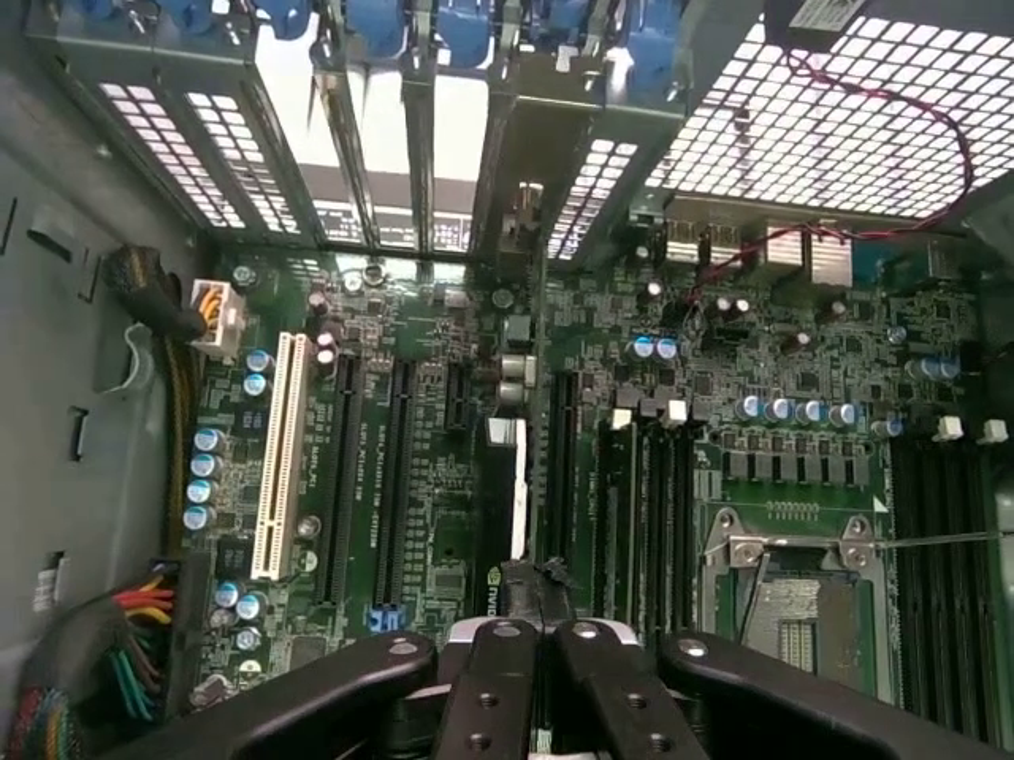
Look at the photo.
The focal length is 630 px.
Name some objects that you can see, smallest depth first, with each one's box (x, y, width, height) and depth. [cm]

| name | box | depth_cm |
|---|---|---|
| blue plastic clip | [626, 0, 54, 98] | 13.5 |
| blue plastic clip | [437, 0, 56, 68] | 13.7 |
| blue capacitor | [214, 581, 28, 27] | 21.2 |
| blue capacitor | [182, 505, 33, 27] | 21.4 |
| blue capacitor | [187, 478, 30, 27] | 21.6 |
| blue capacitor | [193, 428, 34, 25] | 22.0 |
| white pci slot | [250, 332, 59, 248] | 22.3 |
| blue capacitor | [242, 372, 27, 25] | 22.5 |
| blue capacitor | [246, 350, 28, 24] | 22.8 |
| black expansion slot | [314, 356, 50, 249] | 23.0 |
| black expansion slot | [374, 359, 43, 246] | 23.5 |
| black expansion slot | [543, 372, 35, 188] | 24.0 |
| blue capacitor | [656, 339, 22, 22] | 24.4 |
| black expansion slot | [892, 437, 111, 309] | 24.7 |

